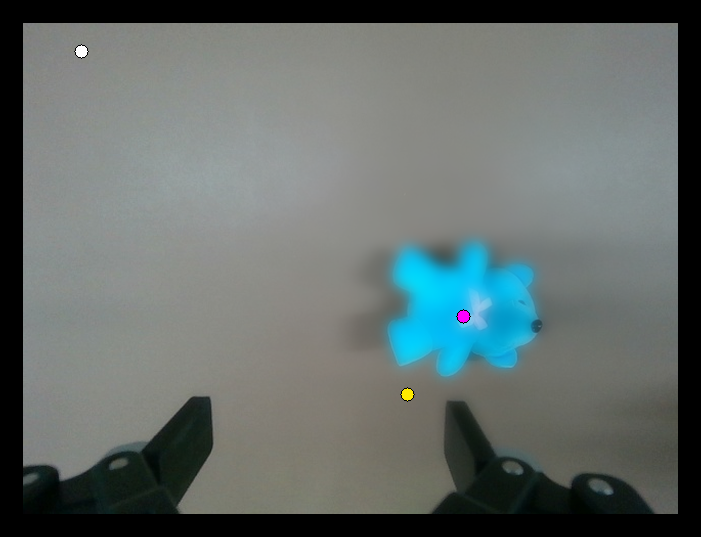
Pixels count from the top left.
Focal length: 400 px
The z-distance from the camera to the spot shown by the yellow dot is 57.6 cm.
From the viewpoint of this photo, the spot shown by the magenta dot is 50.7 cm away.
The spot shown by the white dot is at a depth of 50.8 cm.
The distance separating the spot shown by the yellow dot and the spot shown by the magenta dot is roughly 15.3 cm.
